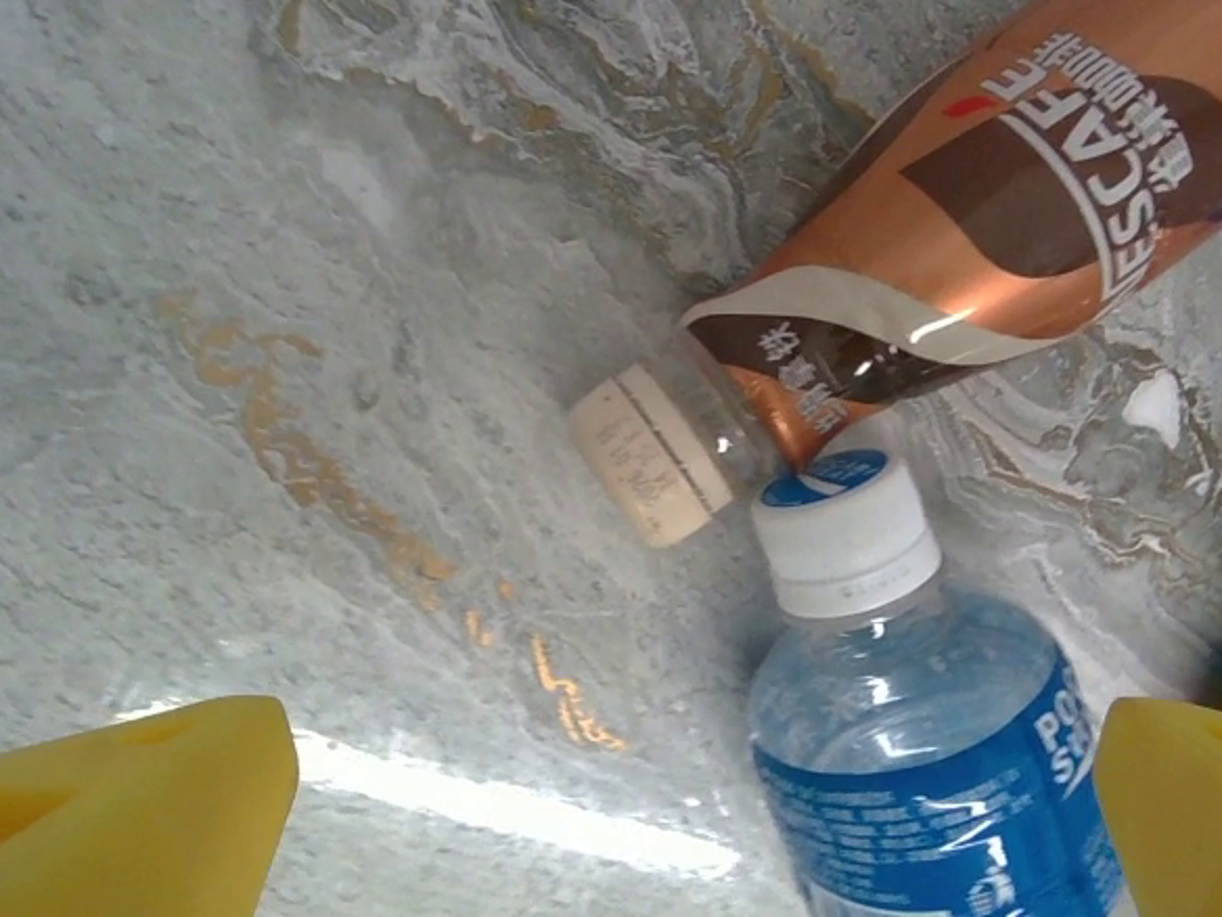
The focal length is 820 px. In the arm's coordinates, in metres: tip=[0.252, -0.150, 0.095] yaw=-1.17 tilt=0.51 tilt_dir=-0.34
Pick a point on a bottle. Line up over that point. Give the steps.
Bottle: at (1156, 95)
Where the gripper would land: (552, 575)
Error right in the image ≈ 0.087 m
Error up in the image ≈ 0.086 m
Image right, in the arm's axes = (cos(yaw), sin(yaw)) = (cos(-1.17), sin(-1.17)) = (0.390, -0.921)
Image up, in the arm's axes = (-sin(yaw), cos(yaw)) = (0.921, 0.390)
Move = error right * image right + error up * image up = 0.087 * (0.390, -0.921) + 0.086 * (0.921, 0.390) = (0.113, -0.047) m
New position = tip + move = (0.252, -0.150) + (0.113, -0.047) = (0.365, -0.197) m
Length of the move = sqrt(0.113^2 + (-0.047)^2) = 0.122 m
Already lined up (within 0.02 m)? 0.122 >= 0.02, so no
